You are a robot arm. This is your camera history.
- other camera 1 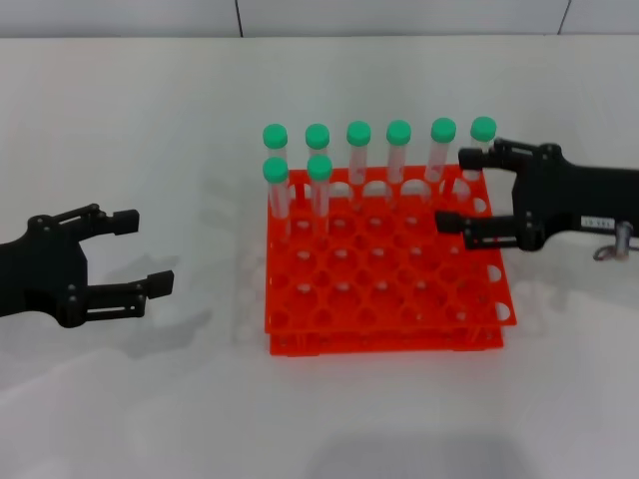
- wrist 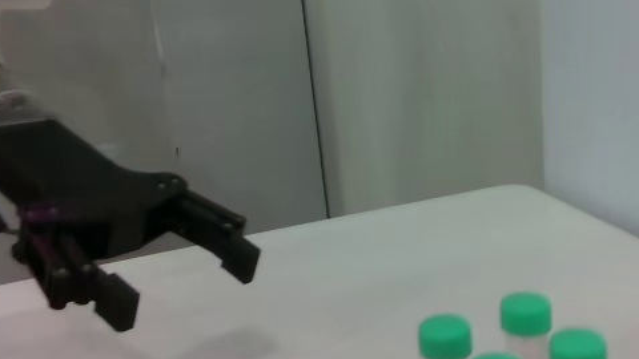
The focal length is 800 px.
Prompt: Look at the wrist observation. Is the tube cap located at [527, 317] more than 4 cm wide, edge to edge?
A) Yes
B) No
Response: B)

